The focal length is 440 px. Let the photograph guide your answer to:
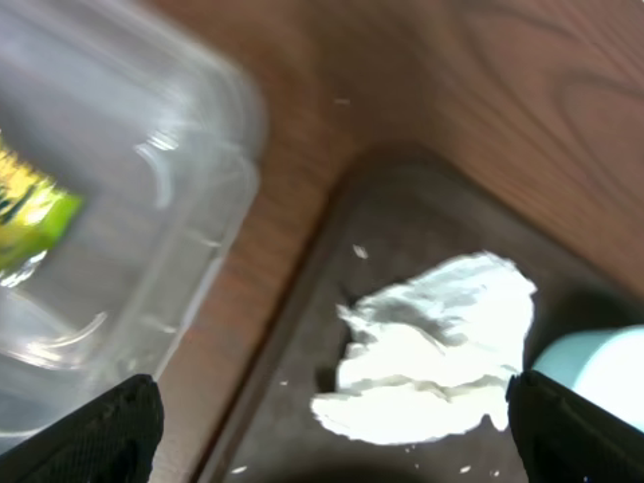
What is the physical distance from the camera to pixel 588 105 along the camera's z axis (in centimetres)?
30.1

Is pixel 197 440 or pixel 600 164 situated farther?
pixel 600 164

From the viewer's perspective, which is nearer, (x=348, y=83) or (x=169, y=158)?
(x=169, y=158)

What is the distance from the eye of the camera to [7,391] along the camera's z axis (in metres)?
0.189

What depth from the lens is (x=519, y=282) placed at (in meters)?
0.270

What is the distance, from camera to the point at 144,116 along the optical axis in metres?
0.208

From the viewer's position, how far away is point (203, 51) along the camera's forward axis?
220 mm

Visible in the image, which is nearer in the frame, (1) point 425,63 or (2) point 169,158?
(2) point 169,158

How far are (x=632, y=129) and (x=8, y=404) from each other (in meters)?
0.416

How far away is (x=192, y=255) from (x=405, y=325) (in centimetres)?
11.7

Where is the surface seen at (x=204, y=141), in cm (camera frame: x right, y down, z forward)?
(-5.7, -4.9, 21.5)

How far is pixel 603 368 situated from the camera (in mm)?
240

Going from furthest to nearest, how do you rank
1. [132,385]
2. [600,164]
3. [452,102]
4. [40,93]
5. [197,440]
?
[600,164] → [452,102] → [197,440] → [40,93] → [132,385]

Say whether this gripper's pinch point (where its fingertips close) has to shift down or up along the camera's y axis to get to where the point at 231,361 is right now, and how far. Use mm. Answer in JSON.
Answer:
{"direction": "down", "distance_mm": 27}

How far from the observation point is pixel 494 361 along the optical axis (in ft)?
0.848

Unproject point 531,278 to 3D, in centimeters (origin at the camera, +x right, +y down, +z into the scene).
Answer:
(13.7, 2.4, 28.0)

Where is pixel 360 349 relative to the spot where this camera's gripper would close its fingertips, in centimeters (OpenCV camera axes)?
(1.9, 2.3, 13.5)

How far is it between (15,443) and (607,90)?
409 millimetres

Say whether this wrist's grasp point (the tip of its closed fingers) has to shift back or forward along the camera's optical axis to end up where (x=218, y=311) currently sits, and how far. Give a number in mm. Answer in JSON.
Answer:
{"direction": "forward", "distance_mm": 123}

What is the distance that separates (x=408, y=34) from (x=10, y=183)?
0.719ft

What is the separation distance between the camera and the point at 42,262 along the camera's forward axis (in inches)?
7.58

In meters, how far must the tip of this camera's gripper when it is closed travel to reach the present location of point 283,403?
0.144

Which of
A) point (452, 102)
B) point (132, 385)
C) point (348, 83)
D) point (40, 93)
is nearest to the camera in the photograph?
point (132, 385)

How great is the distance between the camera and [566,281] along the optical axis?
0.289 m

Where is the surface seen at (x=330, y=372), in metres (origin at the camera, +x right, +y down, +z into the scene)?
(0.005, 0.071, 0.236)

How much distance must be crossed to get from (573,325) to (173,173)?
271mm

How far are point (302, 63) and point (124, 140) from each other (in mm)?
101
